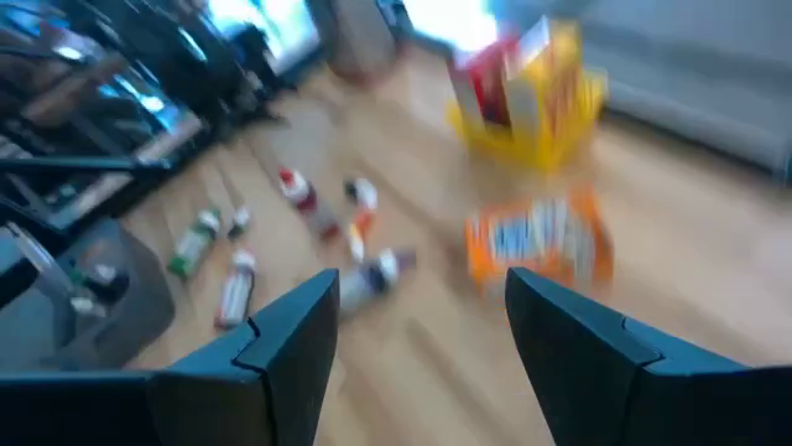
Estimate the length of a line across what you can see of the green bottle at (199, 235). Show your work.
Physical span: about 11.5 cm
Endpoints: (176, 274), (216, 208)
Span in pixels = sqrt((216 - 176)^2 + (274 - 208)^2) = 77 px
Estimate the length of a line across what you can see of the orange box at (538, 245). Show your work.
Physical span: about 12.1 cm
Endpoints: (468, 259), (606, 233)
Span in pixels = sqrt((606 - 468)^2 + (259 - 233)^2) = 140 px
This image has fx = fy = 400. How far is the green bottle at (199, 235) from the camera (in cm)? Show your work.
Depth = focal length * physical span / span in pixels = 400 * 11.5 / 77 = 59.7 cm
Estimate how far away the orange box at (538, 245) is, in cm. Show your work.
Depth = focal length * physical span / span in pixels = 400 * 12.1 / 140 = 34.6 cm
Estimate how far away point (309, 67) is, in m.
0.81
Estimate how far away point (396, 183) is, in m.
0.53
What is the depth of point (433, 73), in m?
0.65
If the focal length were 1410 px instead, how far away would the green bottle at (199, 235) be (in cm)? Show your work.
Depth = focal length * physical span / span in pixels = 1410 * 11.5 / 77 = 210.6 cm
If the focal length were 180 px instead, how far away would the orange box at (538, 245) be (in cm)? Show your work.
Depth = focal length * physical span / span in pixels = 180 * 12.1 / 140 = 15.6 cm
